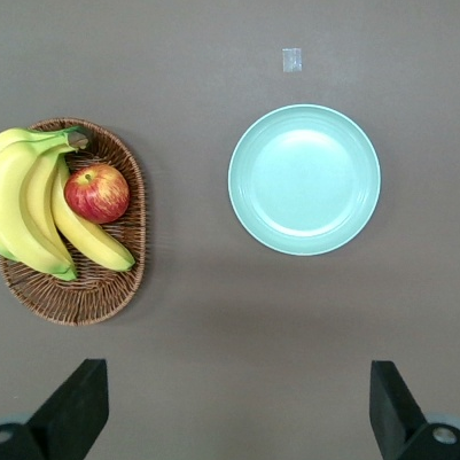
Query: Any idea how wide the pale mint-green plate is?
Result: 20.0 cm
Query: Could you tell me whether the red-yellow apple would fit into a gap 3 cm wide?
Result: no
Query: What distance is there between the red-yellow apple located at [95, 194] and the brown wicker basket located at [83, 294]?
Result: 16.8 cm
